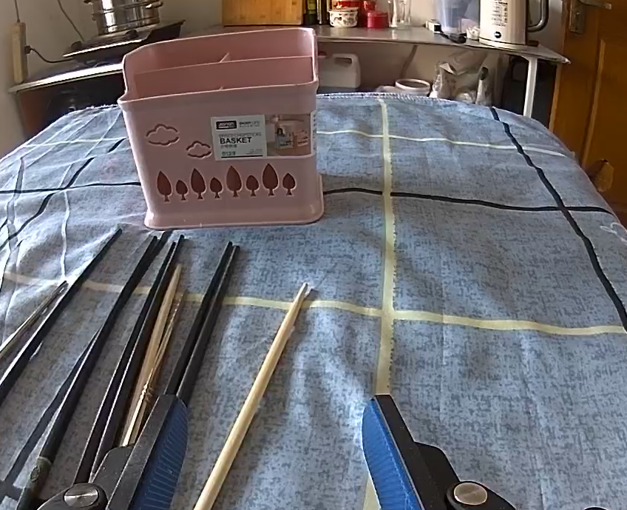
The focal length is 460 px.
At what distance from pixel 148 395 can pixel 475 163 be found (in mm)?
381

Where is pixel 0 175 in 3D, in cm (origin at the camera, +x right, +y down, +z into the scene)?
(-40.2, -11.3, 48.5)

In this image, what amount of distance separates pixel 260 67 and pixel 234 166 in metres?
0.082

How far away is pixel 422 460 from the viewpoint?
0.086 metres

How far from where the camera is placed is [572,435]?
186 mm

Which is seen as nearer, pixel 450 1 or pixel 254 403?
pixel 254 403

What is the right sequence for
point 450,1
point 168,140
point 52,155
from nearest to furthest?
1. point 168,140
2. point 52,155
3. point 450,1

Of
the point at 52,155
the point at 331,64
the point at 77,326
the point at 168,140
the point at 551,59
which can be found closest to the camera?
the point at 77,326

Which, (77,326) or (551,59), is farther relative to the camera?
(551,59)

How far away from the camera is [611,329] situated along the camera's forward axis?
24.0cm

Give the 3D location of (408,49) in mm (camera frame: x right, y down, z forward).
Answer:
(370, -779, 1578)

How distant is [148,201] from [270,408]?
217 millimetres

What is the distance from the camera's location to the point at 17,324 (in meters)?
0.259

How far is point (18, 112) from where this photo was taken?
1382 millimetres

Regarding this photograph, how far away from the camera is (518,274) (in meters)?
0.289

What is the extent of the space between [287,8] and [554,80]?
95.1 cm

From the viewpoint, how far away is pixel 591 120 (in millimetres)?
1271

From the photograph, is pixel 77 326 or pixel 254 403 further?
pixel 77 326

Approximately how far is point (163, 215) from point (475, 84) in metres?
1.472

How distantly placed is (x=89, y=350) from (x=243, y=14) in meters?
1.613

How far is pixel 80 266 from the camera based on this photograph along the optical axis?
12.34 inches

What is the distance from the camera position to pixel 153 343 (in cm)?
24.4

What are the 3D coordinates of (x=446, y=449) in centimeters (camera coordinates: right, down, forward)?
(6.2, 8.6, 18.7)
